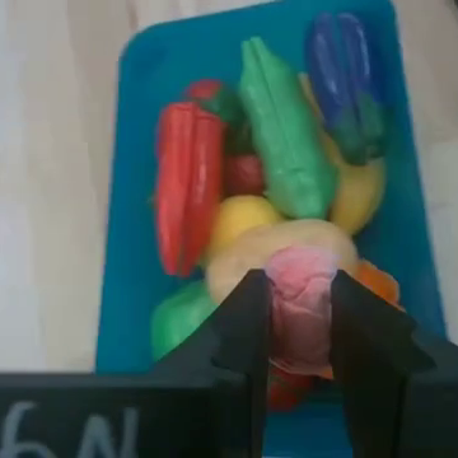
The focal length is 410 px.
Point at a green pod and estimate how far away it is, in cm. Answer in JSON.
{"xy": [283, 127], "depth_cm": 18.3}
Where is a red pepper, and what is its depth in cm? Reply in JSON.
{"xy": [188, 185], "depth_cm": 17.1}
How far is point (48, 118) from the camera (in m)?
0.283
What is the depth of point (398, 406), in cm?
6.0
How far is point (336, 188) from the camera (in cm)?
18.0
